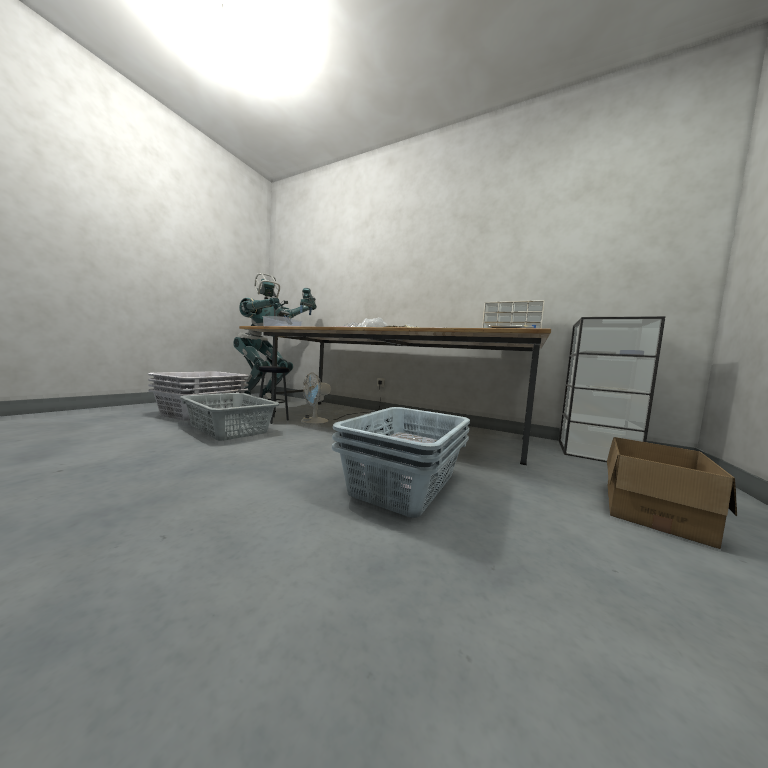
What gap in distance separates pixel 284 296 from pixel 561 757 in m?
3.733

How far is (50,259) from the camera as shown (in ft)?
6.392

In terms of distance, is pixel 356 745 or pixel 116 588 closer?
pixel 356 745

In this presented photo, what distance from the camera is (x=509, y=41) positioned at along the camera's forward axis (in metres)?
1.778

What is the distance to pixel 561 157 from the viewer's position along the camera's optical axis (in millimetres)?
2076

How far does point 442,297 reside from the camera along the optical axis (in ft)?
8.314

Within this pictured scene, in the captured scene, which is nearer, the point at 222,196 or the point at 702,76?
the point at 702,76

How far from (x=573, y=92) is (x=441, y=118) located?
3.152ft

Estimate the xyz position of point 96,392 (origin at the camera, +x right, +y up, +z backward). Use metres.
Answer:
(-2.289, -0.068, -2.225)

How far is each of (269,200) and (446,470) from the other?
12.602 ft

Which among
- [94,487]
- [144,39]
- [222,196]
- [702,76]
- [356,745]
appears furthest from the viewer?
[222,196]

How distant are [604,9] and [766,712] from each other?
2.969 meters

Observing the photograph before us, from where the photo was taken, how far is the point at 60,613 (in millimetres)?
548

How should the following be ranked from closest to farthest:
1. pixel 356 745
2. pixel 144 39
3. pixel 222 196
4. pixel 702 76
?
pixel 356 745, pixel 702 76, pixel 144 39, pixel 222 196

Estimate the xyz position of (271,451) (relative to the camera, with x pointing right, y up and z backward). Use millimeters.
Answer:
(-610, -366, -1515)

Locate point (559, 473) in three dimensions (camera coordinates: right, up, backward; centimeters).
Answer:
(92.6, -47.2, -147.5)

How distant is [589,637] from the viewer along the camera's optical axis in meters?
0.572

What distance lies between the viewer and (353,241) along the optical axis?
9.638ft

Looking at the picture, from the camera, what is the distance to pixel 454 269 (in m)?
2.473

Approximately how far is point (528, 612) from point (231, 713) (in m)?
0.586

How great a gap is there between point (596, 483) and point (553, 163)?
2278mm

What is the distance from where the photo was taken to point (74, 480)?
106.5 centimetres

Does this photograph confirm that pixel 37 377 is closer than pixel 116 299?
Yes
